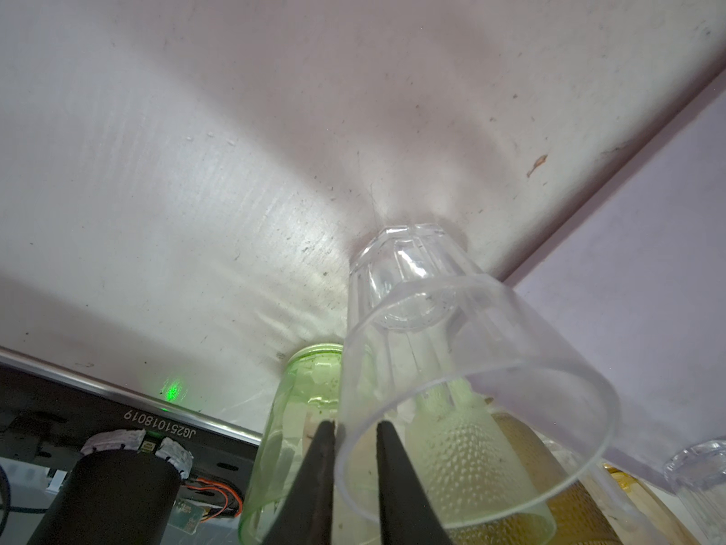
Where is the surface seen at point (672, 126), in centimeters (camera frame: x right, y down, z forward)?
(13.4, -5.9, 13.3)

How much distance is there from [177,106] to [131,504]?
0.665ft

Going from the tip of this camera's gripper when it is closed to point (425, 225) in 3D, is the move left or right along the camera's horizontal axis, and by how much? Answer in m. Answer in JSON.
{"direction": "right", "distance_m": 0.033}

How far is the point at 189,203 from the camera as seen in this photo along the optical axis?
0.132 meters

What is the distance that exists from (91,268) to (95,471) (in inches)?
4.35

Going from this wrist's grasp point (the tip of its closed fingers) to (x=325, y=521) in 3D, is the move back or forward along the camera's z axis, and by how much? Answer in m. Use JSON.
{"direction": "back", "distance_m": 0.030}

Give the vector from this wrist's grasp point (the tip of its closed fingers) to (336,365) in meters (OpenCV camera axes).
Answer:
(-0.012, -0.001, 0.077)

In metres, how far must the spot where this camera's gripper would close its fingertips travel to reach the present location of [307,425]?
0.054

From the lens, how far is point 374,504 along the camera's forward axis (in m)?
0.092

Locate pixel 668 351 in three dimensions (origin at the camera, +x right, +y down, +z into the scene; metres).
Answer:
(0.211, 0.051, 0.216)

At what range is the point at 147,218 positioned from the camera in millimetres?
133

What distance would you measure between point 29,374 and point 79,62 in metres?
0.166

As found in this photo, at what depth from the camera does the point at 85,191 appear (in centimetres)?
12.5

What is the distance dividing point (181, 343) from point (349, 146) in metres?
0.139

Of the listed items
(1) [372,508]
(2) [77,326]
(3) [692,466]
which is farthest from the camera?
(3) [692,466]

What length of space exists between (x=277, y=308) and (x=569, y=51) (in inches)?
6.58

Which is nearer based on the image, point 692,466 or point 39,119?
point 39,119

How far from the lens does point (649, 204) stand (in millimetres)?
153

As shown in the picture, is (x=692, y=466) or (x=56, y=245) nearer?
(x=56, y=245)

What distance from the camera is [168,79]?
0.108m

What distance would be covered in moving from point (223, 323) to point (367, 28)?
14.7 cm

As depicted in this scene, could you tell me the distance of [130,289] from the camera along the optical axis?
0.151m

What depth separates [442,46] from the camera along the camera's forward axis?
11.2 cm

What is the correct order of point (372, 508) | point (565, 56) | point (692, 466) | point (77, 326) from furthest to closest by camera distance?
point (692, 466)
point (77, 326)
point (565, 56)
point (372, 508)

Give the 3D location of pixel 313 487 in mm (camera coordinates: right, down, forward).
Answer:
(-11, 45, 68)

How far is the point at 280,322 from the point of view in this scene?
17.1 centimetres

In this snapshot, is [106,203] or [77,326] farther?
[77,326]
